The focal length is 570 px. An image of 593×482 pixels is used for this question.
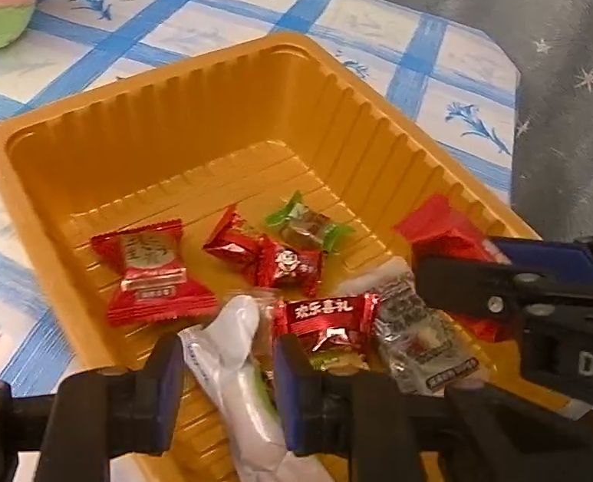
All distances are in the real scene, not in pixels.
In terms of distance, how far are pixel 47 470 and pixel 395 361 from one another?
0.727ft

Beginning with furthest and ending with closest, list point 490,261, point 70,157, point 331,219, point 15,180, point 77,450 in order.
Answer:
point 331,219, point 70,157, point 15,180, point 490,261, point 77,450

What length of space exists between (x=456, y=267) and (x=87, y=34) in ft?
1.275

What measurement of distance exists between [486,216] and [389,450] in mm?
226

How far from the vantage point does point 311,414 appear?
99 mm

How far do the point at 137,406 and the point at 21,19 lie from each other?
401mm

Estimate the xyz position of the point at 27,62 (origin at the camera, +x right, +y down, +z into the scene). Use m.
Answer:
(-0.212, -0.141, 0.401)

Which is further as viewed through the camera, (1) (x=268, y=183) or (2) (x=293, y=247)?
(1) (x=268, y=183)

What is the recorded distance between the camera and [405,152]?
310mm

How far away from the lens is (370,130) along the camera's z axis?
0.325 meters

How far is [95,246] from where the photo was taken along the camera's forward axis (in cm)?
28.7

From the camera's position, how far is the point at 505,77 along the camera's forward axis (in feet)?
1.620

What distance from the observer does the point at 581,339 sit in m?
0.123

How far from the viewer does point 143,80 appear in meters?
0.302

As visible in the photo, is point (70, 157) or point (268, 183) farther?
point (268, 183)

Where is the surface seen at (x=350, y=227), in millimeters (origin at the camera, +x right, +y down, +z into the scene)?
(31, -8, 332)

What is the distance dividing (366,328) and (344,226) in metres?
0.074

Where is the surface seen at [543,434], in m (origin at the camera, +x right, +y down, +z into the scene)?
(0.040, 0.031, 0.082)

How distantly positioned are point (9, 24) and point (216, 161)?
8.12 inches

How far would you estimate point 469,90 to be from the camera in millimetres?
466

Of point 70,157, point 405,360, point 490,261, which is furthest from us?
point 70,157

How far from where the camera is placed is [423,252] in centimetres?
19.1

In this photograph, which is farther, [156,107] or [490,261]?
[156,107]
